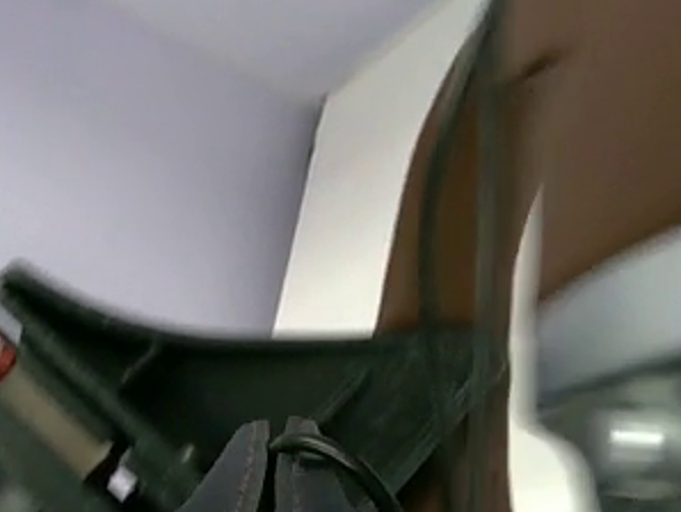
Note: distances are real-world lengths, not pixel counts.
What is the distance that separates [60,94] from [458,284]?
62.3 centimetres

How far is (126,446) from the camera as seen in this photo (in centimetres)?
19.5

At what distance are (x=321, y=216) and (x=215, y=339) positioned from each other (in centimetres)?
52.7

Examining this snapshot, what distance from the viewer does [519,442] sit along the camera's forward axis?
427 mm

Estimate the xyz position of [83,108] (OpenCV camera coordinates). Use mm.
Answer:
(-220, -125, 778)

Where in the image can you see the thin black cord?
(369, 481)

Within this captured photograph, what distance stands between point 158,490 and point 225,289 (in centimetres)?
61.2

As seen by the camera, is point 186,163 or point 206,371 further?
point 186,163

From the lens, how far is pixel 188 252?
79.0 cm

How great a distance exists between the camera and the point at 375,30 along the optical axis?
74.3cm

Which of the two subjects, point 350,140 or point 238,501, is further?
point 350,140

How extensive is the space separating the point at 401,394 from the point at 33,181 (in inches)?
23.21

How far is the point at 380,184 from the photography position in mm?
668

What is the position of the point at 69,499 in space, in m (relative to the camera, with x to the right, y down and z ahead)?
(-0.056, 0.050, 0.181)

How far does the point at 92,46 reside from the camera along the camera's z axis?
799 mm

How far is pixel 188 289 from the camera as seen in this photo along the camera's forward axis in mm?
780

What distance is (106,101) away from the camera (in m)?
0.791

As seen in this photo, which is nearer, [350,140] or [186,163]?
[350,140]
